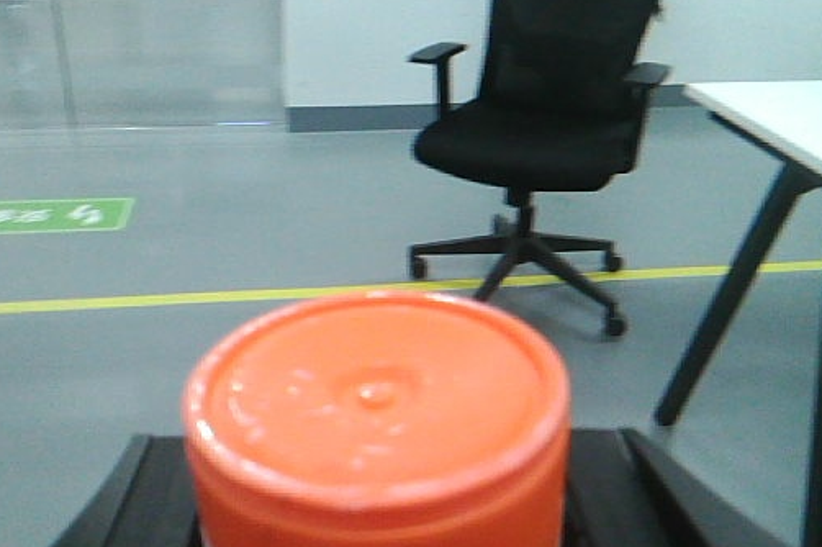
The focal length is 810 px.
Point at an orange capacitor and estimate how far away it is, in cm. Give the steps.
Pixel: (379, 456)
Edge pixels: (195, 488), (565, 488)
Size in pixels = 565 − 195 = 370 px
Physical size ≈ 4.1 cm
Depth = focal length × physical size ÷ size in pixels = 810 × 4.1 ÷ 370 = 9.0 cm
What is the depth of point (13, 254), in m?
2.50
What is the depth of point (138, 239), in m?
2.60
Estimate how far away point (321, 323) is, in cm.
10.2
